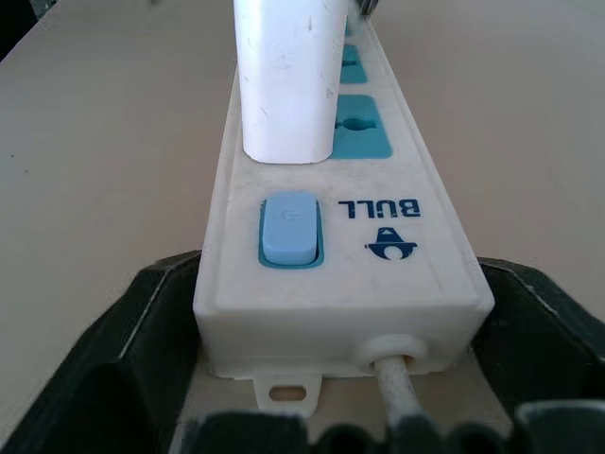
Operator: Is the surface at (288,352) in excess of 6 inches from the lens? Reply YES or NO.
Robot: NO
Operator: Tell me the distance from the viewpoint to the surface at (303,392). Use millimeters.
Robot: 86 millimeters or so.
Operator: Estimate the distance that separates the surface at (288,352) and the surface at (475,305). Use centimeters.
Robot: My estimate is 3.7 centimeters.
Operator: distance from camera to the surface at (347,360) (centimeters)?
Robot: About 7.9 centimeters.
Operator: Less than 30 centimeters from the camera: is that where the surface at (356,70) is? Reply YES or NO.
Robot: YES
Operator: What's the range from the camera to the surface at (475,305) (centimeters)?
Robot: That's 6.6 centimeters.
